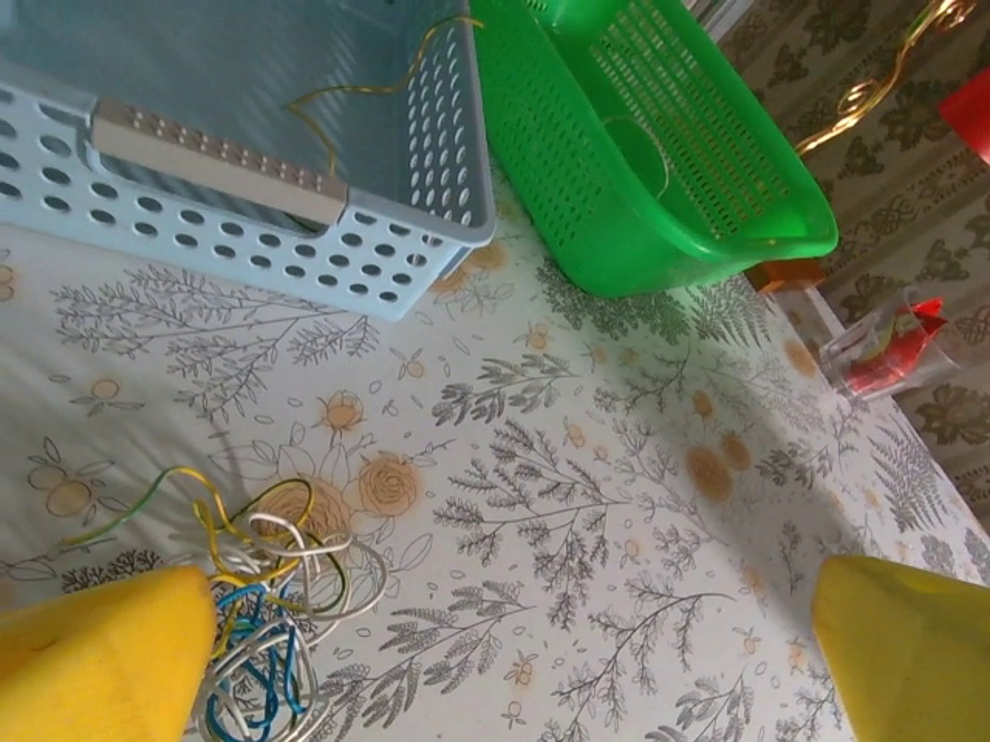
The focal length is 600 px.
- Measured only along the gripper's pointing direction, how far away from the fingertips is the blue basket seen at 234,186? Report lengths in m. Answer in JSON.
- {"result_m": 0.142}
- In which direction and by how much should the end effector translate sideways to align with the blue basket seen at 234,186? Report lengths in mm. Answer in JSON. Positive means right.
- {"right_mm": -93}
